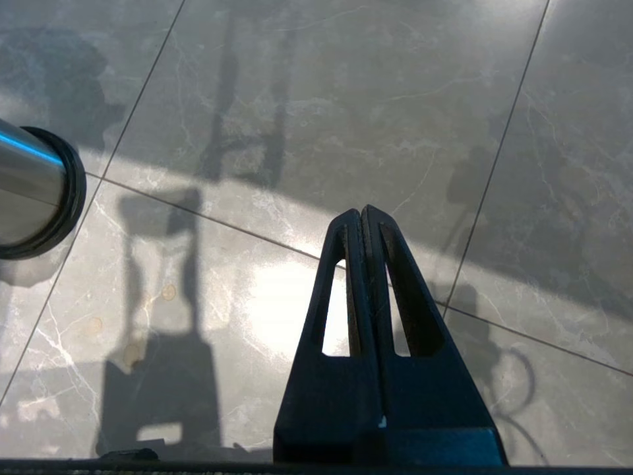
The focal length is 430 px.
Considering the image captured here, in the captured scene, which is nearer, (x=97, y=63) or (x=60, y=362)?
(x=60, y=362)

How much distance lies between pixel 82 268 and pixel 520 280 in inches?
27.53

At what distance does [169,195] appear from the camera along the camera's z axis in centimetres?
71.4

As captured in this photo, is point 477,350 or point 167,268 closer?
point 477,350

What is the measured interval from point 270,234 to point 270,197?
0.06 meters

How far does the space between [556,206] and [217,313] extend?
557 millimetres

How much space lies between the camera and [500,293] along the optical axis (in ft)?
2.09

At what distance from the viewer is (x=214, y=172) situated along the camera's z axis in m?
0.71

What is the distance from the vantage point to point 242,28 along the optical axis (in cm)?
74.8

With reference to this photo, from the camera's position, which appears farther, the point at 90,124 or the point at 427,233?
the point at 90,124

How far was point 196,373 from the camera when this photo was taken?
666 mm

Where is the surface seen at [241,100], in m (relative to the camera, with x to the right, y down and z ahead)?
(-0.126, -0.231, 0.727)

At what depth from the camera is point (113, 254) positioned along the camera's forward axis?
0.71 metres

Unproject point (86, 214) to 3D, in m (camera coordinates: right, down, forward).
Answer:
(-0.386, -0.039, 0.723)

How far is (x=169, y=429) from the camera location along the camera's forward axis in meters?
0.66

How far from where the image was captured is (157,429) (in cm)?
65.9

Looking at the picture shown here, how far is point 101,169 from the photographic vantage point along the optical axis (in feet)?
2.40

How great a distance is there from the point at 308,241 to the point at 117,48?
489mm

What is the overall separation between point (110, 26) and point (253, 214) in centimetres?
43.9

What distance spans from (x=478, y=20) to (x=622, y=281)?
0.48 metres

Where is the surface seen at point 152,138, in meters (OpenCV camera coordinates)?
(-0.278, -0.168, 0.732)
